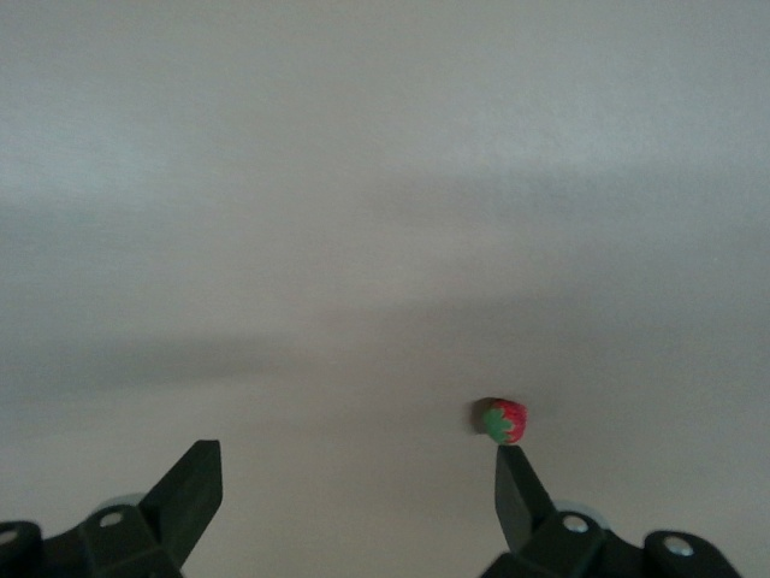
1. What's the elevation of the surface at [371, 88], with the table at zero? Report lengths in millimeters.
0 mm
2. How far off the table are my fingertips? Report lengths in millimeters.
166 mm
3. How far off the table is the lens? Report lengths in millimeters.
311 mm
